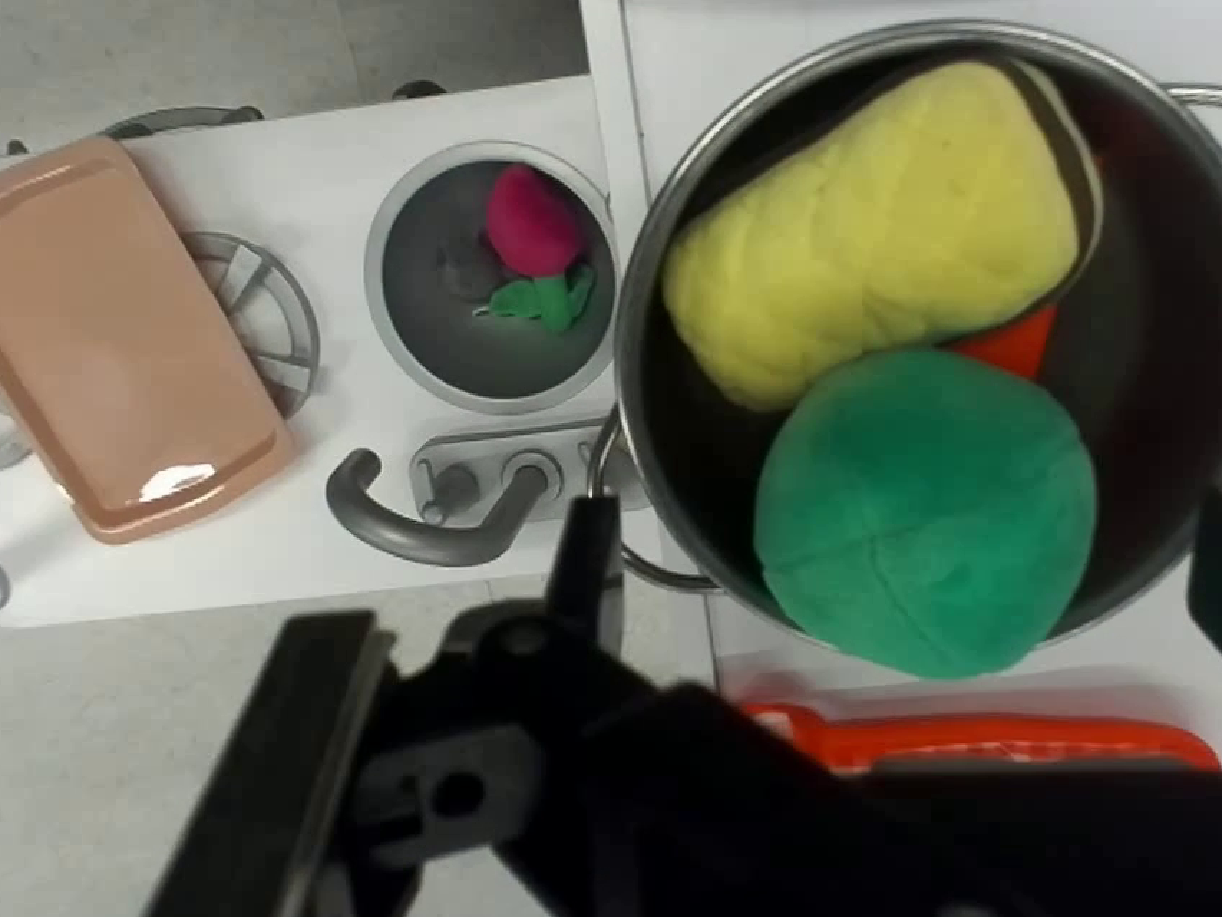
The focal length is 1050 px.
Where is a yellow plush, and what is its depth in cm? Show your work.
Pixel: (918, 221)
Edges: (684, 341), (1079, 133)
Size in the image = sqrt((1079 - 684)^2 + (341 - 133)^2) = 446 px
True size ≈ 8.3 cm
Distance = focal length * true size / size in the image = 1050 * 8.3 / 446 = 19.5 cm
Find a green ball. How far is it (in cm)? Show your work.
Pixel: (925, 494)
Edges: (768, 459), (1085, 564)
Size in the image = sqrt((1085 - 768)^2 + (564 - 459)^2) = 334 px
True size ≈ 5.7 cm
Distance = focal length * true size / size in the image = 1050 * 5.7 / 334 = 17.9 cm
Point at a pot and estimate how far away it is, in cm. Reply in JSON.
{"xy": [1161, 365], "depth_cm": 22.2}
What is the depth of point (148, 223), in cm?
60.2
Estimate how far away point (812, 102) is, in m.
0.202
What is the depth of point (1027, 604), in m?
0.174
